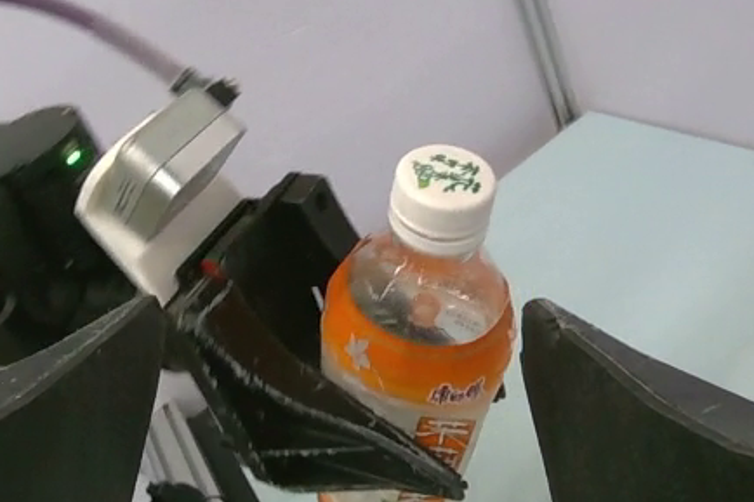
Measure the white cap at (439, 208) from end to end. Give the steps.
Physical size ≈ 3.3 cm
Edges: (431, 254), (452, 147)
Size in the image = √((452 − 431)² + (254 − 147)²) = 109 px
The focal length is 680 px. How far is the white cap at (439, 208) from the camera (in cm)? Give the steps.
Depth = focal length × physical size / size in the image = 680 × 3.3 / 109 = 20.6 cm
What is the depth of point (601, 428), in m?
0.102
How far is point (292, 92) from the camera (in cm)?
86.0
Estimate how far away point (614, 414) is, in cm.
9.7
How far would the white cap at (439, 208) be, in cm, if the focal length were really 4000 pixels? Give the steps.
Depth = focal length × physical size / size in the image = 4000 × 3.3 / 109 = 121.1 cm
